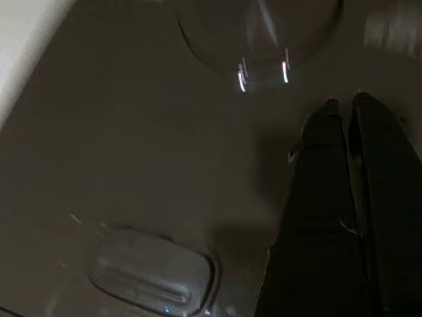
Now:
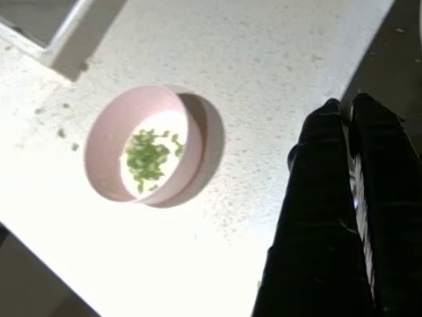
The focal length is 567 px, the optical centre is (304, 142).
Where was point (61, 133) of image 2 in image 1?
out of view
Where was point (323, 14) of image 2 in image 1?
hidden
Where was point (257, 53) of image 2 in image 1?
out of view
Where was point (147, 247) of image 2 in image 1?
out of view
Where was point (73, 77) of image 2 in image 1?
out of view
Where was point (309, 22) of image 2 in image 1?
hidden
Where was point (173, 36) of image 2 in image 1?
out of view
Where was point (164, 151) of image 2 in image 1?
out of view
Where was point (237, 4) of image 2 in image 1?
out of view
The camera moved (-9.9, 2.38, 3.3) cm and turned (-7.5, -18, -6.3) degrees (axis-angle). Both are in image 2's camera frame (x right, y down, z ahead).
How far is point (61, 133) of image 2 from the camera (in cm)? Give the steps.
Same point in image 1: out of view, so can't triangulate
Depth: about 63.3 cm
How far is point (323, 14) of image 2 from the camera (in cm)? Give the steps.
Same point in image 1: hidden, so can't triangulate
Depth: about 55.2 cm
